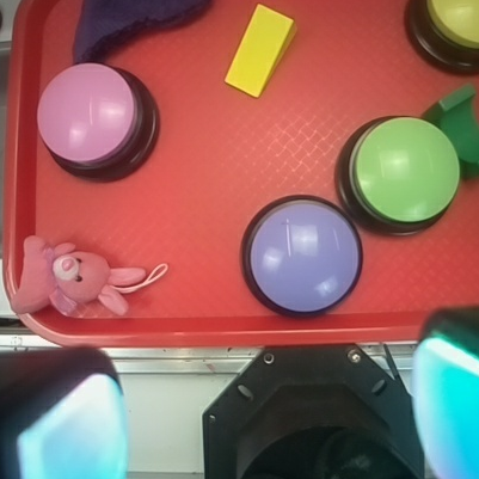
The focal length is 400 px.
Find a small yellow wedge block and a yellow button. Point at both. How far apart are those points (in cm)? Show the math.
Small yellow wedge block: pixel (269, 32), depth ≈ 28.5 cm
Yellow button: pixel (474, 0), depth ≈ 26.7 cm
Difference across the image ≈ 14.8 cm
Depth difference = 28.5 - 26.7 = 1.8 cm
Total distance = sqrt(difference across the image^2 + depth difference^2) = sqrt(14.8^2 + 1.8^2) = 14.9 cm
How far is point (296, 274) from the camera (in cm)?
26.2
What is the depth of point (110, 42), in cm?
29.7
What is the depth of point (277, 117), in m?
0.299
